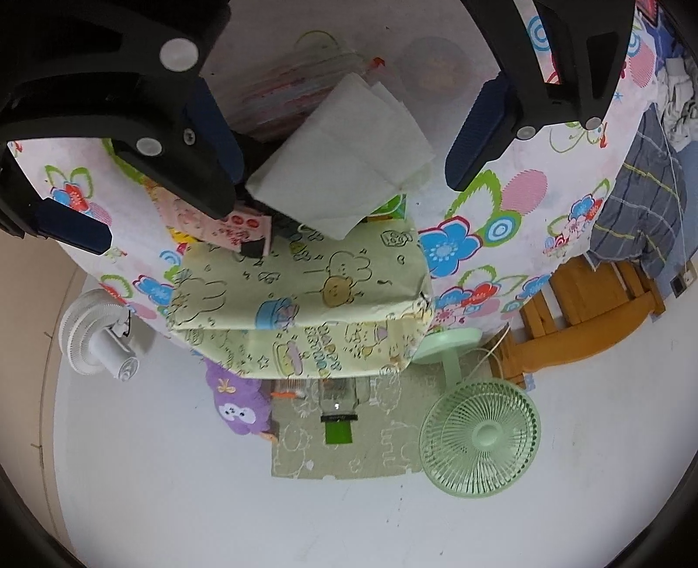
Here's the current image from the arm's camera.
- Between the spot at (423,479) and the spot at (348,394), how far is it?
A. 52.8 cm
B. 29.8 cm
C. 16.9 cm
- B
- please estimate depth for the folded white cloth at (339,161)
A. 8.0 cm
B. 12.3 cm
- B
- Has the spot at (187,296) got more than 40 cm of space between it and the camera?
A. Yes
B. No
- B
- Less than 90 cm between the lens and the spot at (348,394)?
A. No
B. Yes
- B
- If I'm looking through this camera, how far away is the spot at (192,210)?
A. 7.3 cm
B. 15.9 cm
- B
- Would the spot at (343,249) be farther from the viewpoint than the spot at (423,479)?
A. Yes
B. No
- B
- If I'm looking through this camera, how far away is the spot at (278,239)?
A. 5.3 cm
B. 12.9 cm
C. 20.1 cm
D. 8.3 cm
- C
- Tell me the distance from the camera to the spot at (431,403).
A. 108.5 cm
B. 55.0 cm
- B
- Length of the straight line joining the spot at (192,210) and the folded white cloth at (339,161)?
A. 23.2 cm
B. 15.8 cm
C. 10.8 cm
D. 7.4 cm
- C
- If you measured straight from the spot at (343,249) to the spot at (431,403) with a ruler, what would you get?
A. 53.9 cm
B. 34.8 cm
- A
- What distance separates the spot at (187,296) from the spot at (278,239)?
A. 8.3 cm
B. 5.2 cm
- A
